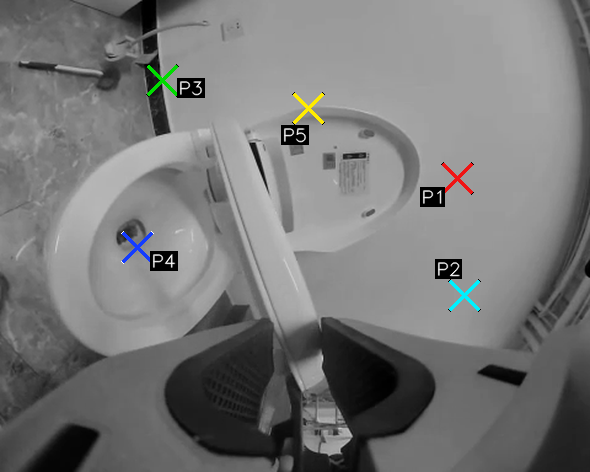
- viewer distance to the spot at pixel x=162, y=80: 20 inches
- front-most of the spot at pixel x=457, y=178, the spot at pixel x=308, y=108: the spot at pixel x=308, y=108
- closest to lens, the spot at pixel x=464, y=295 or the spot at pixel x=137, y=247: the spot at pixel x=137, y=247
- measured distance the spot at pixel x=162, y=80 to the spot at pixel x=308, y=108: 26 inches
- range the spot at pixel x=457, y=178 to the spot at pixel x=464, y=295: 29 inches
